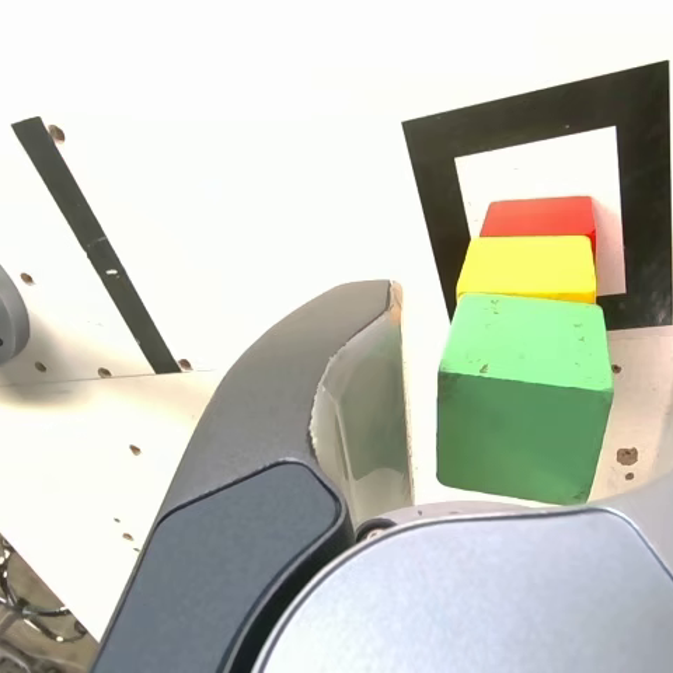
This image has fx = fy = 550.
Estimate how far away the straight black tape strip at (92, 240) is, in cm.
28.2
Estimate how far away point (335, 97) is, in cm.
22.0
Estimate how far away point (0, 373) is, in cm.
37.4
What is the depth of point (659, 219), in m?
0.215
